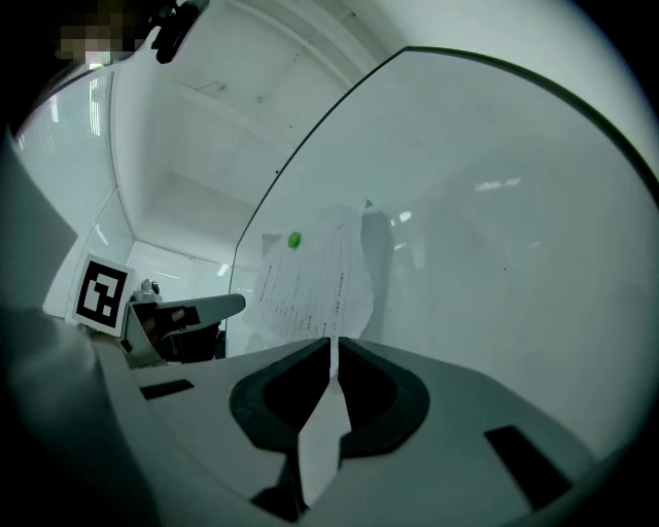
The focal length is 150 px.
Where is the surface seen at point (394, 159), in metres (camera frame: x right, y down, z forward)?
(0.069, -0.112, 0.144)

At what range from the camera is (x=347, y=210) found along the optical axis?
18.2 cm

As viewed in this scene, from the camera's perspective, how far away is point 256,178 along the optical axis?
2.512 metres

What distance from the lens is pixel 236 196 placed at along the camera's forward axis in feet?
9.224

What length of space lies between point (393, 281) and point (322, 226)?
5.18 inches

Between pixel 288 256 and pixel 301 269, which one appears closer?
pixel 301 269

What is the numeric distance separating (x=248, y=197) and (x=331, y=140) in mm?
3319

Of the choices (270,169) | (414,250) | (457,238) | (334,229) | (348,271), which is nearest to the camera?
(457,238)

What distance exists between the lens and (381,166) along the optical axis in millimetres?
157

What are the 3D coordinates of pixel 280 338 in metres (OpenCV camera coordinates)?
(-0.080, 0.121, 0.226)

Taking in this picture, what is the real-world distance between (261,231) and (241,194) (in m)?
3.087

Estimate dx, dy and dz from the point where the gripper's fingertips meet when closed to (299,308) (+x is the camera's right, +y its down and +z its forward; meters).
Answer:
(-0.038, 0.011, 0.102)

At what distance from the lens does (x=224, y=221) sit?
2.752 meters

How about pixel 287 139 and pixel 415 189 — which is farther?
pixel 287 139

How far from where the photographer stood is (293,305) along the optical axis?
0.723ft

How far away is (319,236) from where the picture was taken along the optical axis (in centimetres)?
21.4

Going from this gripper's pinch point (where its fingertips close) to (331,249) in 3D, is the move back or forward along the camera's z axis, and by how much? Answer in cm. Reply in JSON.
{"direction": "forward", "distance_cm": 8.1}

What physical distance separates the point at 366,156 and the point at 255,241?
47.0 centimetres

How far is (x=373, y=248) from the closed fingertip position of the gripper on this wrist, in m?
0.087

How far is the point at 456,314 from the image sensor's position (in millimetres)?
78

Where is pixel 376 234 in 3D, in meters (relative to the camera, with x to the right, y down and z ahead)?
(0.042, -0.026, 0.142)

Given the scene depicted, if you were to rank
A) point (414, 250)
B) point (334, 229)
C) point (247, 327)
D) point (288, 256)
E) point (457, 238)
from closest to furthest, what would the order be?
point (457, 238) < point (414, 250) < point (334, 229) < point (288, 256) < point (247, 327)

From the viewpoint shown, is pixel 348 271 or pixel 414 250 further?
pixel 348 271

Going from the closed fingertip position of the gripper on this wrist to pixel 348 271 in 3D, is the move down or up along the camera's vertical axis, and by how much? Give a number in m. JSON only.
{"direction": "up", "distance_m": 0.044}

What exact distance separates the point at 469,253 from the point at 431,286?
0.108ft

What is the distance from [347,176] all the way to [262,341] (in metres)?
0.335

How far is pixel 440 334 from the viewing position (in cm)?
8.2
